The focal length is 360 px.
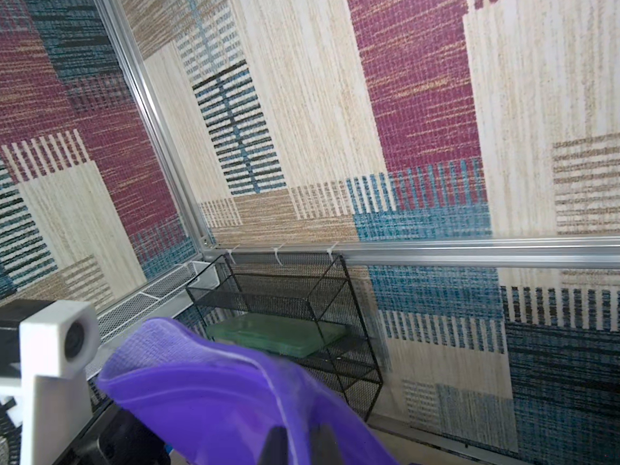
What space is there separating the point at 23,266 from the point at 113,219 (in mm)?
177

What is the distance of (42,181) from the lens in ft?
2.09

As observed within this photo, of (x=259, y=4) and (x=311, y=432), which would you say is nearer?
(x=311, y=432)

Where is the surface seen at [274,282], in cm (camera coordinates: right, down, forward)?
(-7.7, 10.1, 76.9)

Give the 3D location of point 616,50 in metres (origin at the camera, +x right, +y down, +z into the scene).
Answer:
(0.315, -0.174, 0.386)

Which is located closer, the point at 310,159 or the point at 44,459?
the point at 44,459

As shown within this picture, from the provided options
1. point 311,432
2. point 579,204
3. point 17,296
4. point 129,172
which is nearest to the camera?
point 311,432

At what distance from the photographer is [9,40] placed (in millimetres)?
606

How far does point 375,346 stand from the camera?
73.6 cm

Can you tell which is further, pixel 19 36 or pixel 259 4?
pixel 19 36

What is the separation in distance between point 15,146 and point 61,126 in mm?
86

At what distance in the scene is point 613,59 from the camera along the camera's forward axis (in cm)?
39.1

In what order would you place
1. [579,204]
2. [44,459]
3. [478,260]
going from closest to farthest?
[44,459] < [579,204] < [478,260]

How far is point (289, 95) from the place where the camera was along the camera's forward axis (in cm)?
59.8

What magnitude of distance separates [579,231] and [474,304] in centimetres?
17.8

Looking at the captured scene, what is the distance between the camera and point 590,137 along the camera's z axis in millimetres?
427

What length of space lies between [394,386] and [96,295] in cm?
63.2

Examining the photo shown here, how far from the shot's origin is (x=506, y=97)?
449mm

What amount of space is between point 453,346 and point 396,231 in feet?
0.73

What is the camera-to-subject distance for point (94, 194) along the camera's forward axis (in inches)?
27.83

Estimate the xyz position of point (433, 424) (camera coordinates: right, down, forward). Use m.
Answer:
(0.249, 0.364, 0.727)

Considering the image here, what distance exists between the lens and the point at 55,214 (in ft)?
2.14

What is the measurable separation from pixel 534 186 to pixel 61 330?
0.52 meters
